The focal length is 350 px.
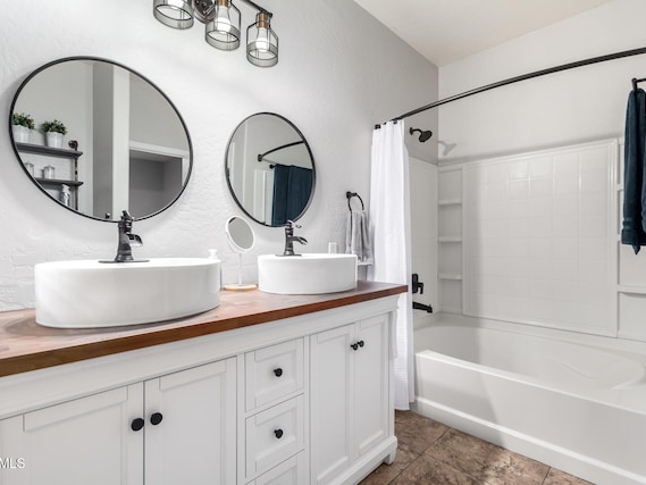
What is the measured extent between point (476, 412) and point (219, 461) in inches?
62.7

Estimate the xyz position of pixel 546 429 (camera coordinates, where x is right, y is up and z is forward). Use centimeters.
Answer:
(113, -95, 183)

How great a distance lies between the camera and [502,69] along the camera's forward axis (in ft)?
9.71

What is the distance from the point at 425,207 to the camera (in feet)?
10.2

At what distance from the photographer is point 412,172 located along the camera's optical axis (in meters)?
2.96

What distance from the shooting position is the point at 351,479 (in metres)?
1.56

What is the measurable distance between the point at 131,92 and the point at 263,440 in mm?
1397

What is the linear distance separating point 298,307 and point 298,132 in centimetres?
118

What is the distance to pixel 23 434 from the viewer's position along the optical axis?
0.72 m

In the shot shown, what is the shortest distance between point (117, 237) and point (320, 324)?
850 mm

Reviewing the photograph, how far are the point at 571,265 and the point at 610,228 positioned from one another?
34 centimetres

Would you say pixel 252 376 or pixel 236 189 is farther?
pixel 236 189

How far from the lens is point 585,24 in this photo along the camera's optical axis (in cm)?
259

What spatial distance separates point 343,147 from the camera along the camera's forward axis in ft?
7.63

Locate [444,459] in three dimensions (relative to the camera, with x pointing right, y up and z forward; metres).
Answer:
(0.63, -1.13, 1.86)

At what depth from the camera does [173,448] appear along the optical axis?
95 centimetres

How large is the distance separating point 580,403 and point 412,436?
2.83 ft

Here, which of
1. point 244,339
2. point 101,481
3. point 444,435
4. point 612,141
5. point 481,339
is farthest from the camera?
point 481,339

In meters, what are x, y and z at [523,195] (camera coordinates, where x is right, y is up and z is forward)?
(1.58, 0.37, 2.85)

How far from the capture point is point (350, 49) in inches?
93.2

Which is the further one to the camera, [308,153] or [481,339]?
[481,339]

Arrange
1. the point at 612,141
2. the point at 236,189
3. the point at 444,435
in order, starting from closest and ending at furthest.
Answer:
the point at 236,189, the point at 444,435, the point at 612,141
